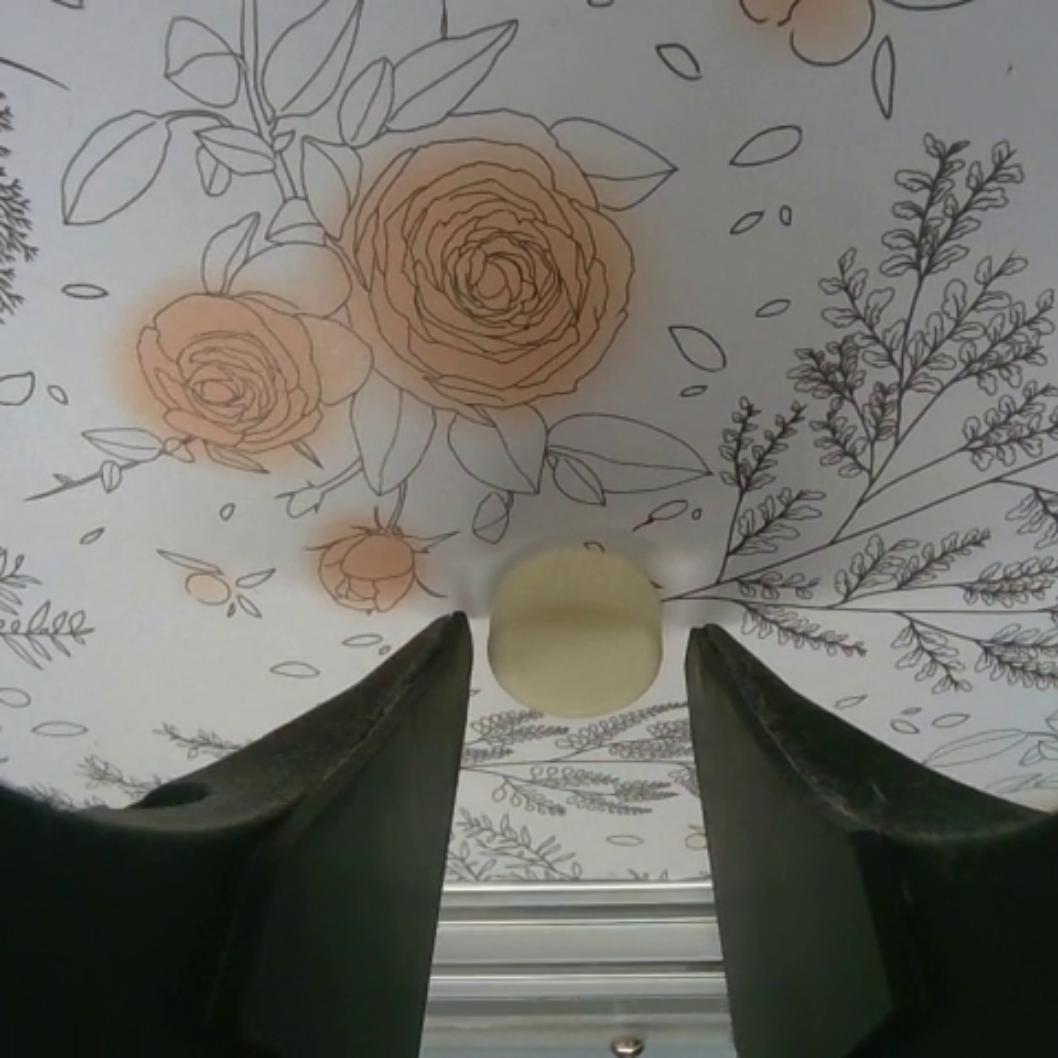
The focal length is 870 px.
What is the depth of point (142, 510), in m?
0.142
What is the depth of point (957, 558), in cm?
14.6
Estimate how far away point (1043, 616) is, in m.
0.153
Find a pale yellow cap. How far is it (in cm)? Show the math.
Location: (576, 616)
Edges: (490, 632), (660, 632)
Size in the image = 660 - 490 = 170 px
True size ≈ 2.8 cm
Depth = focal length * true size / size in the image = 870 * 2.8 / 170 = 14.3 cm
